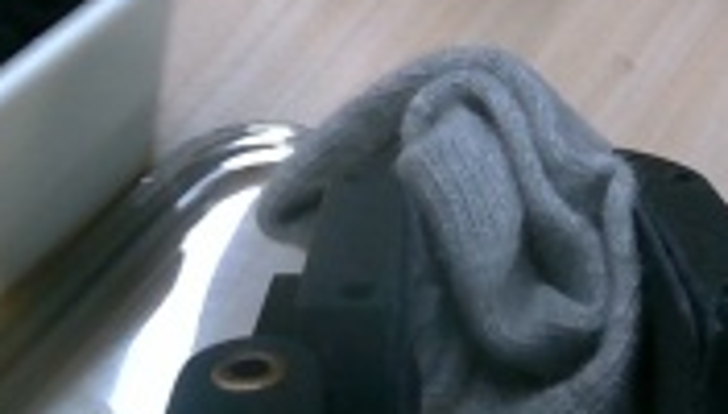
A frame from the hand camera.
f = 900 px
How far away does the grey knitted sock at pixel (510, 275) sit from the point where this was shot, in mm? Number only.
91
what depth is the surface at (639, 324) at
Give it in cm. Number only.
8.6
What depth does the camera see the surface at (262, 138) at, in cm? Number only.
20.0
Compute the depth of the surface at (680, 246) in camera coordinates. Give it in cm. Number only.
8.1
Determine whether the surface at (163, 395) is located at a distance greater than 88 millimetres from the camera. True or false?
True.
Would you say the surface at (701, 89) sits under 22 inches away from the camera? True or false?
True.
